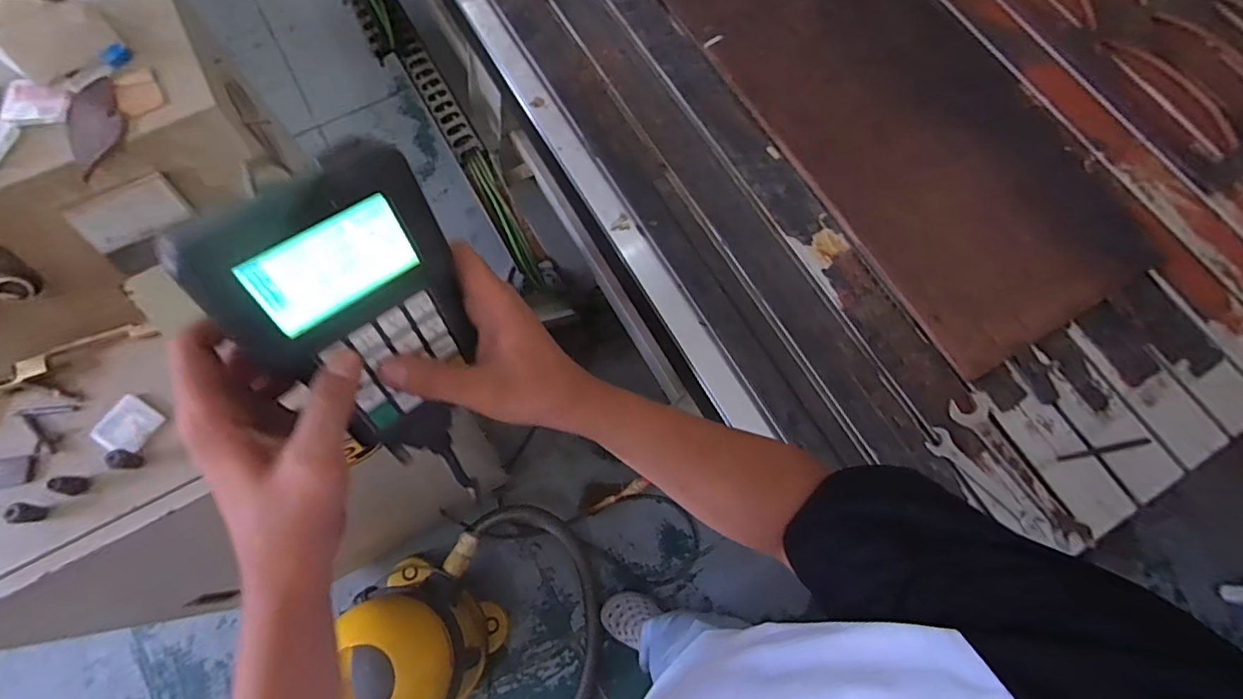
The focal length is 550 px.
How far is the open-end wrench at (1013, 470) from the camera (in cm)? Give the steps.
Opposite edges: (953, 399), (1073, 550)
Real size across the view ≈ 27.9 cm
Size in pixels = sqrt((1073 - 953)^2 + (550 - 399)^2) = 193 px
Distance from the camera = focal length * real size / size in pixels = 550 * 27.9 / 193 = 79.5 cm
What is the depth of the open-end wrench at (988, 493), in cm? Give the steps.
Opposite edges: (939, 427), (1043, 542)
Real size across the view ≈ 22.4 cm
Size in pixels = sqrt((1043 - 939)^2 + (542 - 427)^2) = 155 px
Distance from the camera = focal length * real size / size in pixels = 550 * 22.4 / 155 = 79.5 cm
